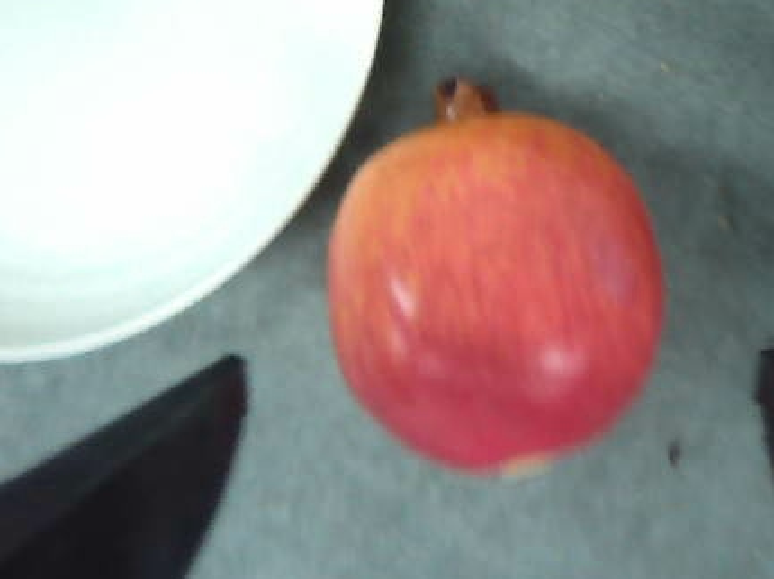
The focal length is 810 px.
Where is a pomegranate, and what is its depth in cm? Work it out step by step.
Pixel: (497, 281)
Edge pixels: (421, 452), (566, 127)
Span in the image = √((566 − 421)² + (452 − 127)²) = 356 px
Real span ≈ 7.3 cm
Depth = focal length × real span / span in the image = 810 × 7.3 / 356 = 16.6 cm
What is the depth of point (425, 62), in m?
0.235
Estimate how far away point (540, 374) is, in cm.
15.1
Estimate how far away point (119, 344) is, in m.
0.234
